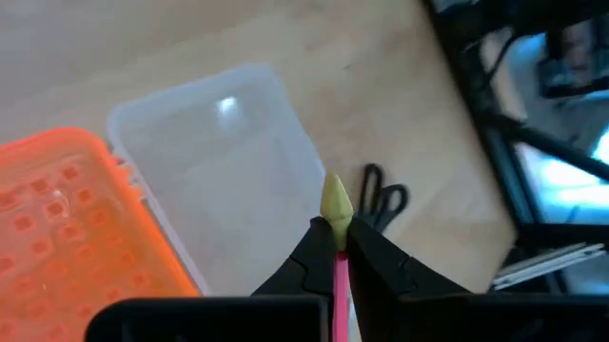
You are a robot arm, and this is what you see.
quick q: the surface at 467,167 under 20cm from the cam?
No

quick q: the surface at 521,243 under 100cm from the cam?
Yes

quick q: the surface at 194,21 under 40cm from the cam?
Yes

quick q: the surface at 279,143 under 14cm from the cam?
No

quick q: the surface at 224,209 under 60cm from the cam?
Yes

quick q: the surface at 151,194 under 50cm from the cam?
Yes

How far is the surface at 547,205 from where the picture was taken? (Unit: centimetres) Digits only.
52.9

Report the point-to-point distance between the surface at 521,243 and the surface at 224,209. (Unit: centimetres) Digits only.
50.4

